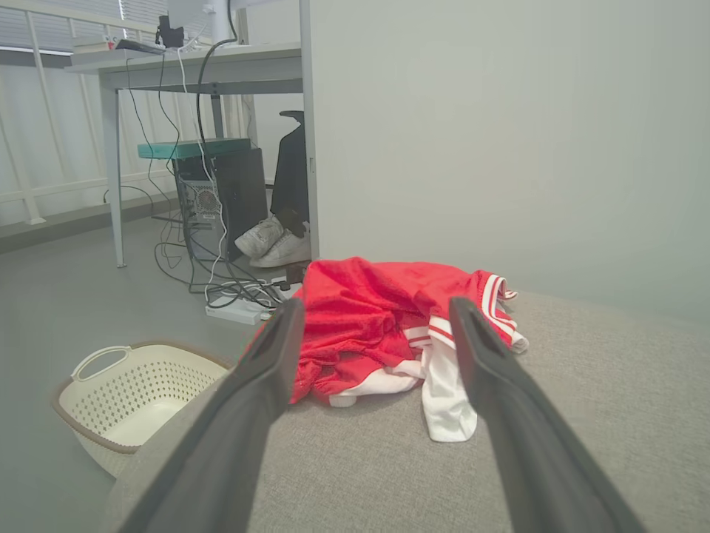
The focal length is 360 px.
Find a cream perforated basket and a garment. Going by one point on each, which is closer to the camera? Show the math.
Cream perforated basket: at (114, 404), depth ≈ 71.1 cm
Garment: at (377, 346), depth ≈ 32.5 cm
Depths: 32.5 < 71.1
Closer: garment
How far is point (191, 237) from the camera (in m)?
1.569
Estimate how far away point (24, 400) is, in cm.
82.4
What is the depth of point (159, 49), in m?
1.075
